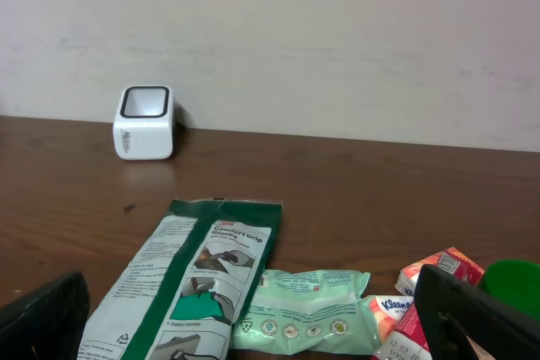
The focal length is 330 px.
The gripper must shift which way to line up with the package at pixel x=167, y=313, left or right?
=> Measured against the claw, the package at pixel x=167, y=313 lies left.
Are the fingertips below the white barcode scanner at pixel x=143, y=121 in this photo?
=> Yes.
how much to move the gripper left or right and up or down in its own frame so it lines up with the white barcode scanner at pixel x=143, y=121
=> To center the white barcode scanner at pixel x=143, y=121 on the tool axis, the gripper moves 15.8 centimeters left and 5.3 centimeters down.
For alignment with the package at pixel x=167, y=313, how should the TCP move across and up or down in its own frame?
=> To center the package at pixel x=167, y=313 on the tool axis, the gripper moves 6.1 centimeters left and 12.7 centimeters down.
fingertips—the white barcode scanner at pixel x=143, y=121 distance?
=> The distance separating the white barcode scanner at pixel x=143, y=121 from the fingertips is 44.0 centimeters.
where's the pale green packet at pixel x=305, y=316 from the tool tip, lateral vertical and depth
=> In the tool frame, the pale green packet at pixel x=305, y=316 is offset from the fingertips by 4.7 centimeters right, 13.6 centimeters down and 11.8 centimeters forward.
